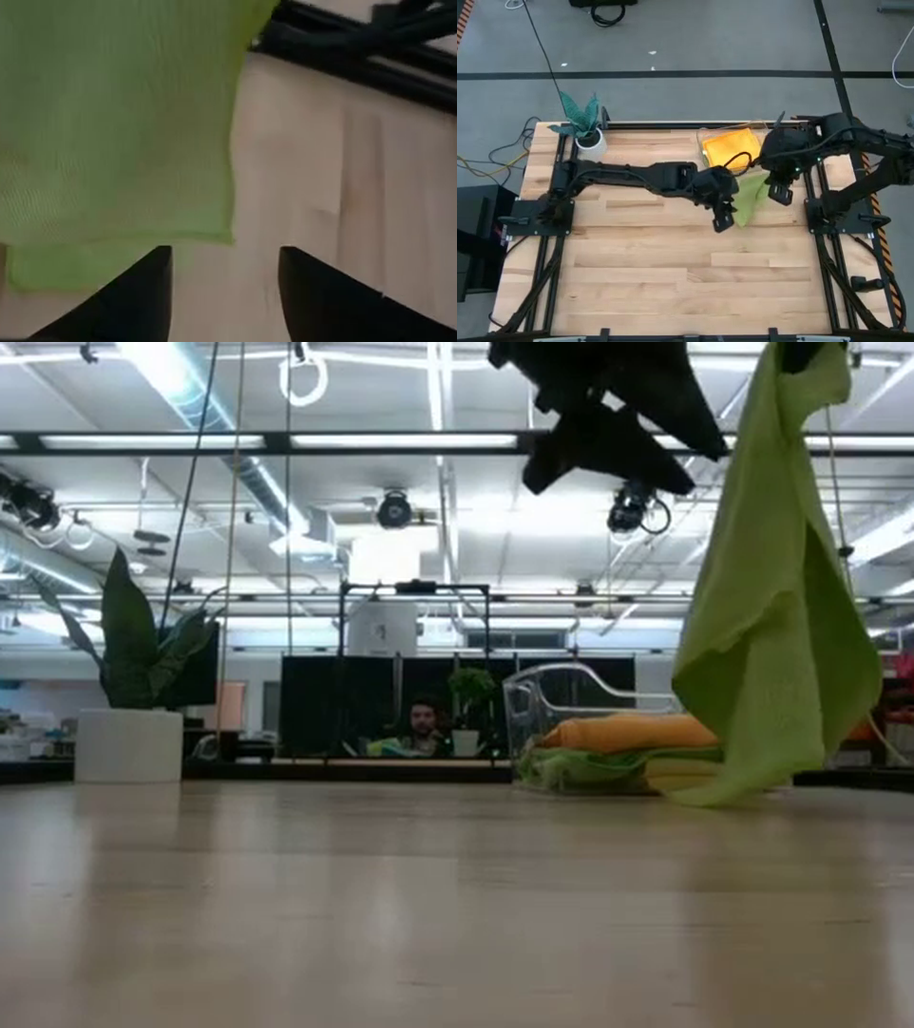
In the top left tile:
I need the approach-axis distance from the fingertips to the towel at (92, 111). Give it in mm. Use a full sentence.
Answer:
The axial distance from the jaws to the towel at (92, 111) is 49 millimeters.
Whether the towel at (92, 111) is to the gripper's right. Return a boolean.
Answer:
False
